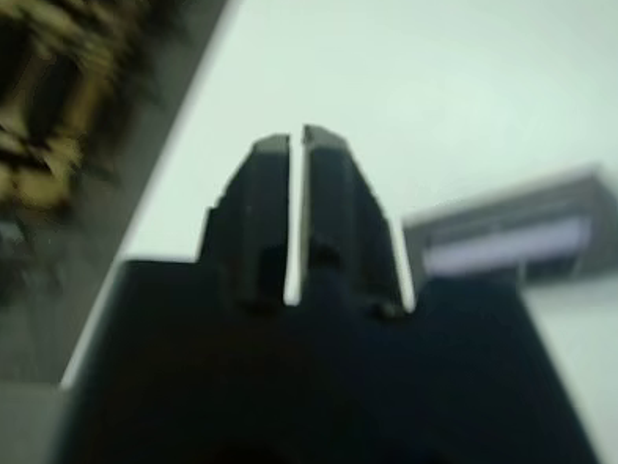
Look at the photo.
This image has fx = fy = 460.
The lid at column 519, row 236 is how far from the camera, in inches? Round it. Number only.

11

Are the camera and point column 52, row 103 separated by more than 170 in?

No

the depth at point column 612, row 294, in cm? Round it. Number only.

25

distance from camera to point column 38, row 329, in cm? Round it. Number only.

238

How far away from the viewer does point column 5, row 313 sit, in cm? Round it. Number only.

269

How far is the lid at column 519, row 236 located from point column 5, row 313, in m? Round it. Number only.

3.11

